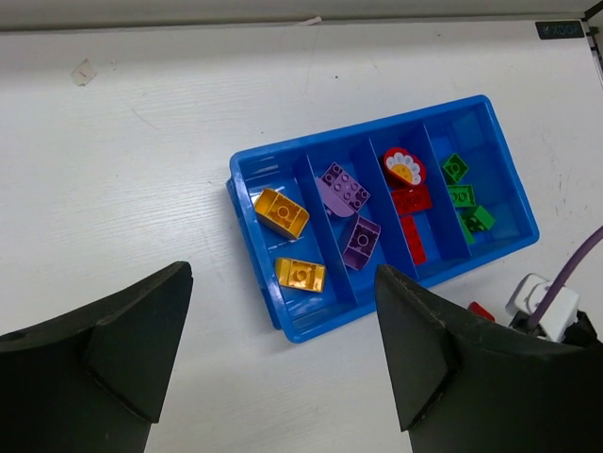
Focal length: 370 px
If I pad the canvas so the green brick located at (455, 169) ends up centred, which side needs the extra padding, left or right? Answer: right
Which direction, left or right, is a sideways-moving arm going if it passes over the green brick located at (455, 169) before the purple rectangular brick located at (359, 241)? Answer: left
